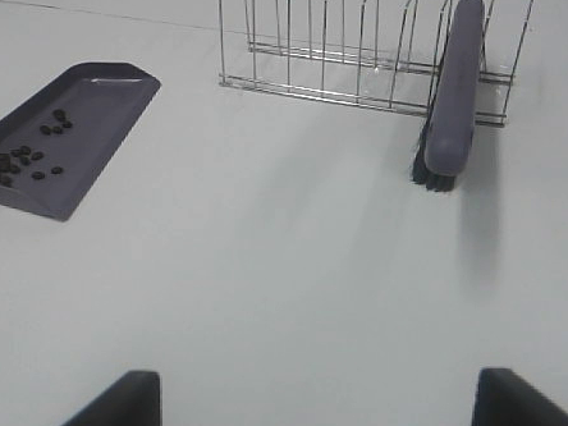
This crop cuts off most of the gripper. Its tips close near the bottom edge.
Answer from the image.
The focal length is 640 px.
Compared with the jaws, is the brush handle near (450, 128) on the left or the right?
The side of the gripper that the brush handle near (450, 128) is on is the right.
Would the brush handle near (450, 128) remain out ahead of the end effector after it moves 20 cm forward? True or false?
true
